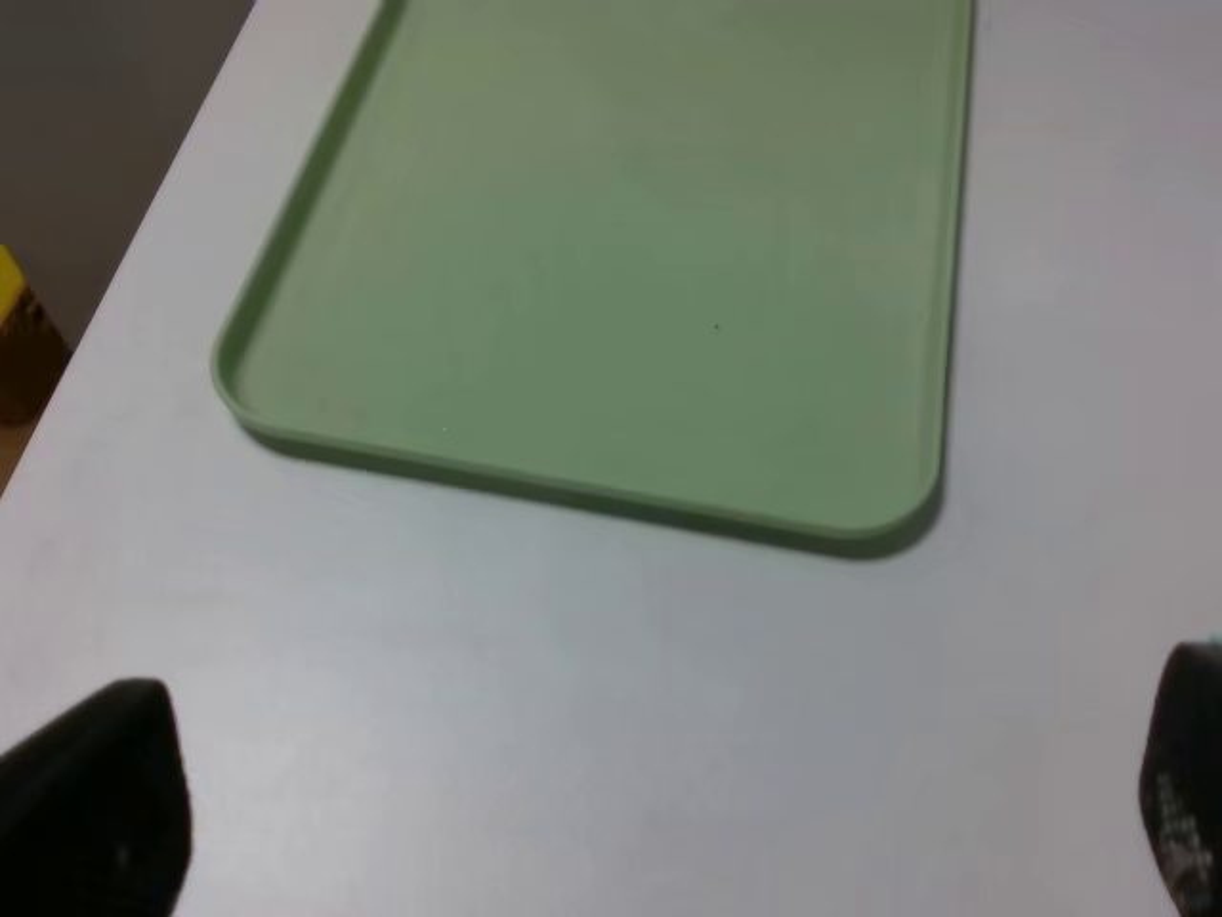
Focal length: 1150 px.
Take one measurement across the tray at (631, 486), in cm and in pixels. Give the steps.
Real span ~ 25.6 cm
Opposite edges: (276, 232), (953, 279)
Apparent span = sqrt((953 - 276)**2 + (279 - 232)**2) = 679 px
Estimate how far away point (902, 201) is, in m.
0.461
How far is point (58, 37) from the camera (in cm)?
70.7
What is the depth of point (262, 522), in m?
0.382
